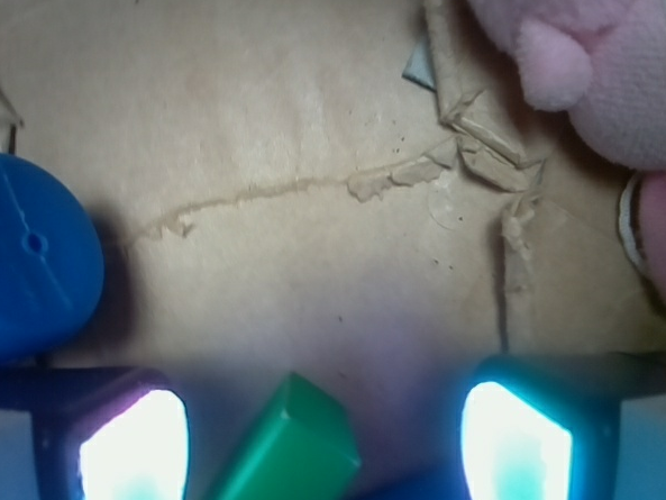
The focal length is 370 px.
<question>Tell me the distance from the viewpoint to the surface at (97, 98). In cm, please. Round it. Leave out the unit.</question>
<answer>9</answer>
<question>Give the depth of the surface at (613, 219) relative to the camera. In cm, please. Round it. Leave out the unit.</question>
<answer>9</answer>
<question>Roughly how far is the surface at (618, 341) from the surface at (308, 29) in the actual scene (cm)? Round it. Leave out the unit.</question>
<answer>11</answer>
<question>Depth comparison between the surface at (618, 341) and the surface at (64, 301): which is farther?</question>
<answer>surface at (618, 341)</answer>
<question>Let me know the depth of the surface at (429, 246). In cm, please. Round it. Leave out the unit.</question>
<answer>9</answer>
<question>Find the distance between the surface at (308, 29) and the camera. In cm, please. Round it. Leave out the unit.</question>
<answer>9</answer>
